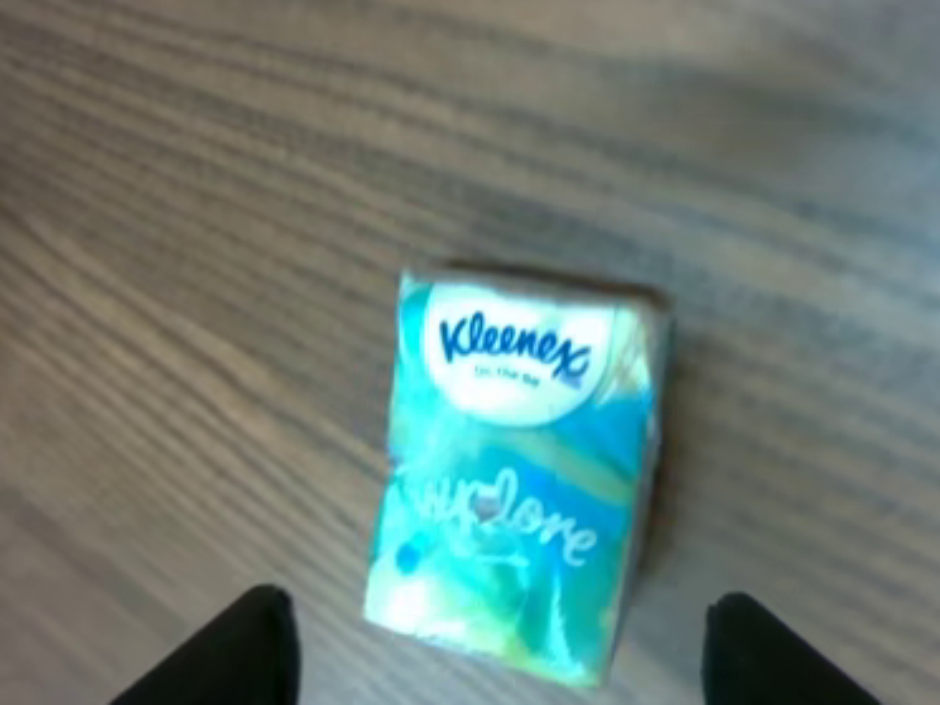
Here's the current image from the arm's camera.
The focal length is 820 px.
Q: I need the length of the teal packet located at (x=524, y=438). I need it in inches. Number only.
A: 2.7
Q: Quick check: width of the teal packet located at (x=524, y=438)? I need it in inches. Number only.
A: 1.8
